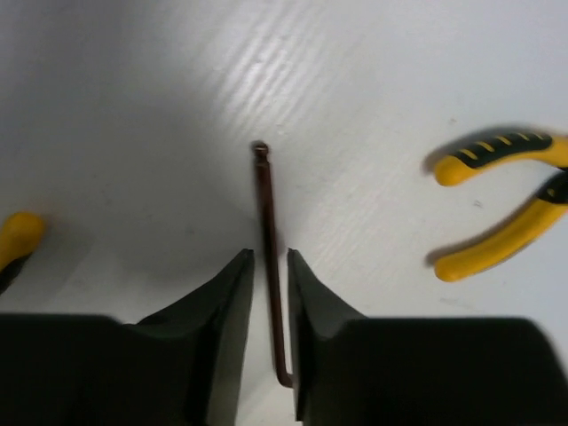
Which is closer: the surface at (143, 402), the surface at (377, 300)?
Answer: the surface at (143, 402)
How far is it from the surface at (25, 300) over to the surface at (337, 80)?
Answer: 14.6 centimeters
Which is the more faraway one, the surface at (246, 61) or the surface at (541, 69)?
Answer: the surface at (541, 69)
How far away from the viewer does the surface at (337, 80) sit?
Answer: 12.9 centimeters
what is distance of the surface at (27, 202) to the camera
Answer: 11.8 centimeters
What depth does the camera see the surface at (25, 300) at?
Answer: 13.3 centimeters
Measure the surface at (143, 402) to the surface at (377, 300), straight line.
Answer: 16.4 centimeters
